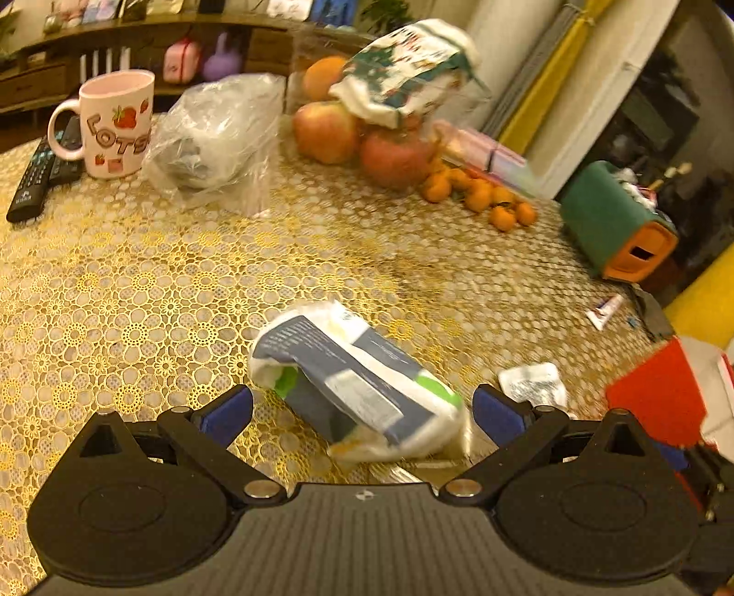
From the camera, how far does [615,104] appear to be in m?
0.999

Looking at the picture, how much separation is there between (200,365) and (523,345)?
0.912 ft

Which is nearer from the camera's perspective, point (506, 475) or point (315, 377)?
point (506, 475)

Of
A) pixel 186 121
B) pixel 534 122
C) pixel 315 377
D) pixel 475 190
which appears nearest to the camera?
pixel 315 377

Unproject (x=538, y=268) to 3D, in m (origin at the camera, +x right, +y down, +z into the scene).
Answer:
(0.226, -0.048, 0.403)

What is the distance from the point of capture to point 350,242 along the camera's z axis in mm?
311

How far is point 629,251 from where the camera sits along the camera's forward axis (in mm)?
392

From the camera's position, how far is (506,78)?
3.940ft

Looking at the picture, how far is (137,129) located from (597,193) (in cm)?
58.7

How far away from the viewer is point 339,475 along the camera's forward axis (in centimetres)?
18.6

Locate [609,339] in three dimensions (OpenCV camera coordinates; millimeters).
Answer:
(327, 45, 370)

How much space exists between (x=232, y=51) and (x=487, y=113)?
3.822ft

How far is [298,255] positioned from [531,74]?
4.890 ft

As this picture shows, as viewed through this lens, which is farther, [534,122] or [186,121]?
[534,122]

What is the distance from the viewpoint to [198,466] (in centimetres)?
6.6

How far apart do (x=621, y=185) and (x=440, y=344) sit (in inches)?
15.46

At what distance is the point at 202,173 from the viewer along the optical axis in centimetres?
25.5

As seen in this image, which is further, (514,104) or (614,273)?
(514,104)

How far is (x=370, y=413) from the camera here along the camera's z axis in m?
0.138

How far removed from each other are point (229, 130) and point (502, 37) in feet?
4.893

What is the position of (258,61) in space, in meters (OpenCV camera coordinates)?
(-0.421, -0.985, 1.084)

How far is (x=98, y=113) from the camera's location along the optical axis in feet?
0.670

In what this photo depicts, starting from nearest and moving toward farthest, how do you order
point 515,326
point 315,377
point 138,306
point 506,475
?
1. point 506,475
2. point 315,377
3. point 138,306
4. point 515,326
